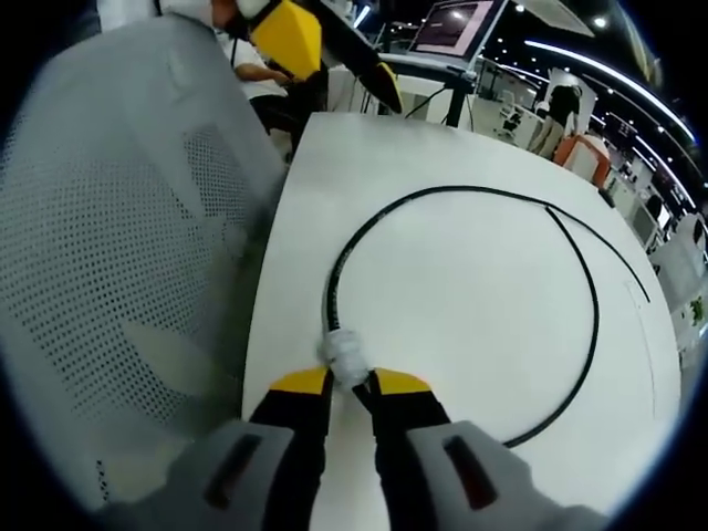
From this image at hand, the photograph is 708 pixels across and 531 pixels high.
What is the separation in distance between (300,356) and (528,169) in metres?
0.54

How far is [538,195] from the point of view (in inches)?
11.70

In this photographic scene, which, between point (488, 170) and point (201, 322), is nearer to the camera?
point (201, 322)

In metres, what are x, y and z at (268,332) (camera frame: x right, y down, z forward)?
(-0.054, 0.042, 0.137)

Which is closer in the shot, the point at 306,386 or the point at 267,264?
the point at 306,386

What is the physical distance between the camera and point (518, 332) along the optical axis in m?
0.15

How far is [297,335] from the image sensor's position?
138mm

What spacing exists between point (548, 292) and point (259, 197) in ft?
1.02

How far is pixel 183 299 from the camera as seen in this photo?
0.427 feet

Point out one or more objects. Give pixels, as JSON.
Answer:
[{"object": "cable gland", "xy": [344, 356]}, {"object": "mesh chair", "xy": [132, 222]}]

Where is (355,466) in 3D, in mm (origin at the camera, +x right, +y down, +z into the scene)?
(1, 108, 91)

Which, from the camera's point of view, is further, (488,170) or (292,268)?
(488,170)

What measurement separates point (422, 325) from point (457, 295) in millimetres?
41

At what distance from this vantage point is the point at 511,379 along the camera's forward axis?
4.82 inches

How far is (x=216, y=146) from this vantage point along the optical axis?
16.0cm

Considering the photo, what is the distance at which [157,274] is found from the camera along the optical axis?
0.11m

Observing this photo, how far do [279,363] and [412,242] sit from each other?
0.462 ft

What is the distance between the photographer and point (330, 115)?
0.41 meters
